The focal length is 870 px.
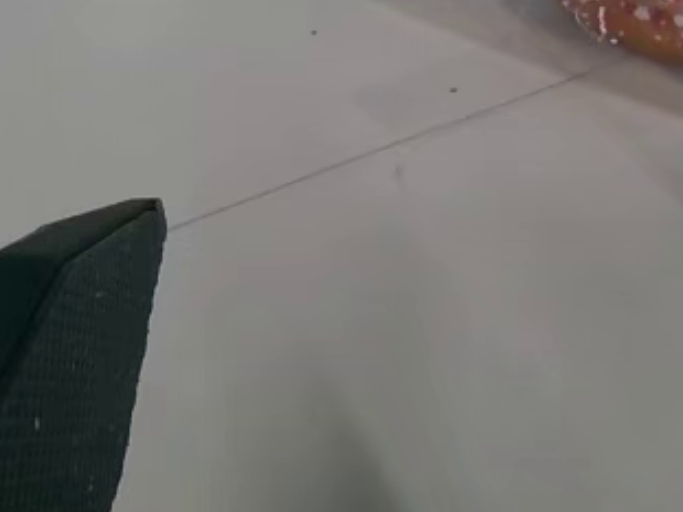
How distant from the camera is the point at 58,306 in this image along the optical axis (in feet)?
0.238

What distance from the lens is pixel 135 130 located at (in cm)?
24.2

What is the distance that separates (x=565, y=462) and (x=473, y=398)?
22 millimetres

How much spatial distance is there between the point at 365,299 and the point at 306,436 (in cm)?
3.7

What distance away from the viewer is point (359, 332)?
19.6 cm

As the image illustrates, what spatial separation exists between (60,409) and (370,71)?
0.666 ft

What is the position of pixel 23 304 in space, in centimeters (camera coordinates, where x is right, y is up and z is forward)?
(-2.5, -0.4, 7.1)

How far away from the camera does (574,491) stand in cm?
17.0

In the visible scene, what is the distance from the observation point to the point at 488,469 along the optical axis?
174 mm

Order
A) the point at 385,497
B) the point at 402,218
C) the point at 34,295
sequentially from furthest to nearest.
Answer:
the point at 402,218, the point at 385,497, the point at 34,295

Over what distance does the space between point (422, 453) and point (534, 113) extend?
115 millimetres

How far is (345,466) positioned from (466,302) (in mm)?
50

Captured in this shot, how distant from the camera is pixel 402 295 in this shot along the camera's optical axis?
20.3 centimetres

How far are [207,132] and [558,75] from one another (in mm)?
108

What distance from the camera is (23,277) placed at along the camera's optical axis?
7.4 centimetres

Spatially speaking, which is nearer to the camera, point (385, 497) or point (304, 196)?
point (385, 497)

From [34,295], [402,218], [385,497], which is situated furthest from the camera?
[402,218]

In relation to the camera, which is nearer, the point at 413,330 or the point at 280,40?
the point at 413,330

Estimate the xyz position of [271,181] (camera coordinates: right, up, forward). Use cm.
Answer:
(-1.8, 2.0, 22.9)

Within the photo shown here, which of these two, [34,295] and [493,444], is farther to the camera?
[493,444]

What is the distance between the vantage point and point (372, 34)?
27.5 centimetres

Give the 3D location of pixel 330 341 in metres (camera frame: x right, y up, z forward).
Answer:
(-0.002, -0.019, 0.194)

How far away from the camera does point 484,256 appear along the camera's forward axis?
0.211 metres
